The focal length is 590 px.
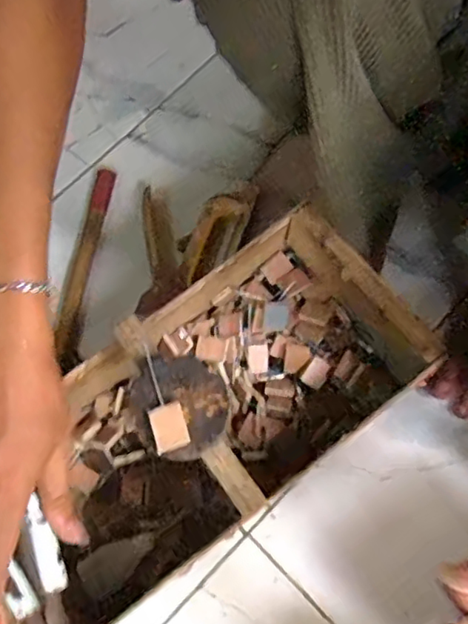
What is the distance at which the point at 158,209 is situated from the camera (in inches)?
25.69

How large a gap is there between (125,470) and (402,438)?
0.27 m

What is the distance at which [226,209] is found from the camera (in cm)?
63.0

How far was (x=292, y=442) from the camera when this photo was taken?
0.47 meters

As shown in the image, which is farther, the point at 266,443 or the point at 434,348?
the point at 266,443

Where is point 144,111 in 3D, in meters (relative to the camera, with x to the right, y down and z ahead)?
(-0.107, -0.237, 0.698)

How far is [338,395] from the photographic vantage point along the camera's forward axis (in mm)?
493

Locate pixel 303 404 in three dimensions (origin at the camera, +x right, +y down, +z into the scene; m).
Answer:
(0.056, 0.075, 0.487)

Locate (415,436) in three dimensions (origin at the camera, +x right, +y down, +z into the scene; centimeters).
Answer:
(17.5, 12.0, 58.6)

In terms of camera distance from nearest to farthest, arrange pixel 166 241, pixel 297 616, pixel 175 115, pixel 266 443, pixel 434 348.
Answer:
pixel 434 348 → pixel 266 443 → pixel 297 616 → pixel 166 241 → pixel 175 115

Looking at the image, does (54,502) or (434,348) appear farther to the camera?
(434,348)

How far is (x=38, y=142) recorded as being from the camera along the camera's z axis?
35.9 centimetres

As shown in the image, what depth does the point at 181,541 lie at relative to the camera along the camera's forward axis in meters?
0.48

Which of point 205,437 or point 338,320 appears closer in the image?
point 205,437

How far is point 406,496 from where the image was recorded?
1.868 feet

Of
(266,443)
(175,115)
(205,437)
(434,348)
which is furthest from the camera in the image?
(175,115)

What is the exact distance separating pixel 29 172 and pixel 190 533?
30.8 centimetres

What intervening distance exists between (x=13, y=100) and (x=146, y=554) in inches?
13.78

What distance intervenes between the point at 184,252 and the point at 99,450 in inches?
8.89

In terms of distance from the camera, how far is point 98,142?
2.237ft

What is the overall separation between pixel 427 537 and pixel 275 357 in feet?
0.72

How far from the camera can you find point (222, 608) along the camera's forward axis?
54.3 cm

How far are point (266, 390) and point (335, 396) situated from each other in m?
0.06
